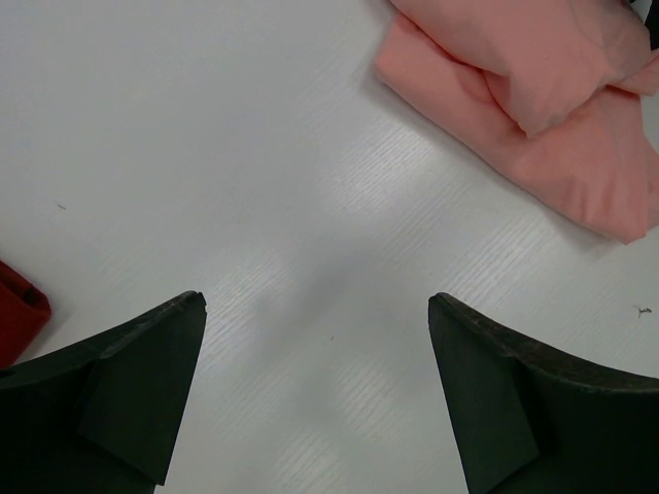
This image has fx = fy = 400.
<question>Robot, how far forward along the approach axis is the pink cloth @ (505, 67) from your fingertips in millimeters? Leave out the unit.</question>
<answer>199</answer>
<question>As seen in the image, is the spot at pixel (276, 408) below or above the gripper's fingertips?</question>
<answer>below</answer>
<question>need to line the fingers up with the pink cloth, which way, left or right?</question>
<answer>right</answer>
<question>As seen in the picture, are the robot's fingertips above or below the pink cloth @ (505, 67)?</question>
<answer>below</answer>
